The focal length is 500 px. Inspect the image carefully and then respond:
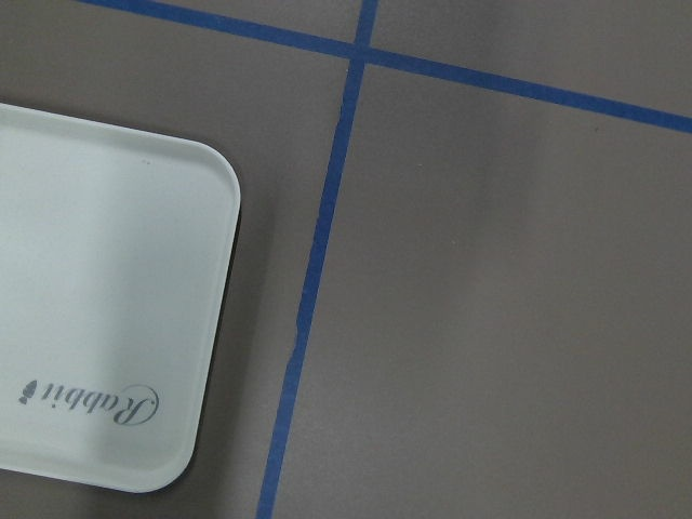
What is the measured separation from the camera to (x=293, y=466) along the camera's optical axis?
32.8cm

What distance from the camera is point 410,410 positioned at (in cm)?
33.0

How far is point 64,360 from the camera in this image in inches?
12.60

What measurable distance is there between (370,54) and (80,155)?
19.7 cm

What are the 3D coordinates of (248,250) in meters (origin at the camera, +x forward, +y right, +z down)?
(0.324, -0.064, -0.005)

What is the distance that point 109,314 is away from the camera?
12.60 inches

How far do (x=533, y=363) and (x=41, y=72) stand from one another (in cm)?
37.2

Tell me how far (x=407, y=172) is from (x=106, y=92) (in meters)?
0.201

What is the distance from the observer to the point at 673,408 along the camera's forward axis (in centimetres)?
33.5

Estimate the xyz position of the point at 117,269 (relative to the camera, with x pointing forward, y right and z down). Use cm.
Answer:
(32.0, -14.7, 0.8)

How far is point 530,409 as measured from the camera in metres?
0.332

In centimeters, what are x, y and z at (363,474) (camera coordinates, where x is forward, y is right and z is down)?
(33.0, 1.2, 14.3)

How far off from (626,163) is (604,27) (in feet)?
0.298

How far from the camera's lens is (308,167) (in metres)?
0.324

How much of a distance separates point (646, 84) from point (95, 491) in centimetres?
45.0

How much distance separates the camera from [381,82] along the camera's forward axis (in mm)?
325

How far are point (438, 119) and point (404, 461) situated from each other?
8.91 inches

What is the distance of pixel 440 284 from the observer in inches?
12.94
